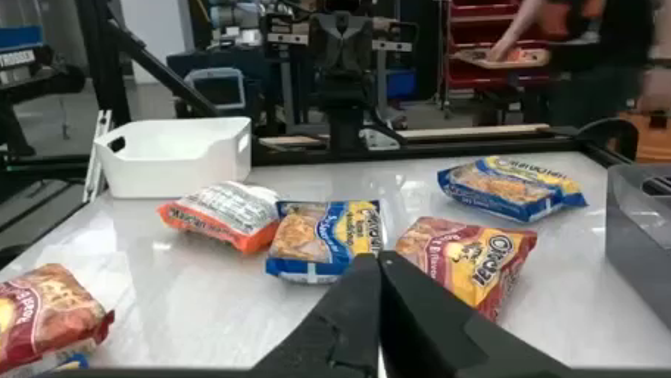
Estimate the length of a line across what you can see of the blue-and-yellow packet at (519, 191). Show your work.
Actual size ≈ 15.3 cm
Edges: (445, 170), (575, 207)
Apparent size = √((575 - 445)² + (207 - 170)²) = 135 px
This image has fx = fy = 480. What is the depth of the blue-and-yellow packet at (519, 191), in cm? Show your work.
Distance from the camera = focal length · actual size / apparent size = 480 · 15.3 / 135 = 54.4 cm
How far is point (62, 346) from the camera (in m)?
0.327
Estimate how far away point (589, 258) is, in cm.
44.3
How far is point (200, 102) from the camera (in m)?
0.723
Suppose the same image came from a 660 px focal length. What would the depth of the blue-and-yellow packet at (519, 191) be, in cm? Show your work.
Distance from the camera = focal length · actual size / apparent size = 660 · 15.3 / 135 = 74.8 cm
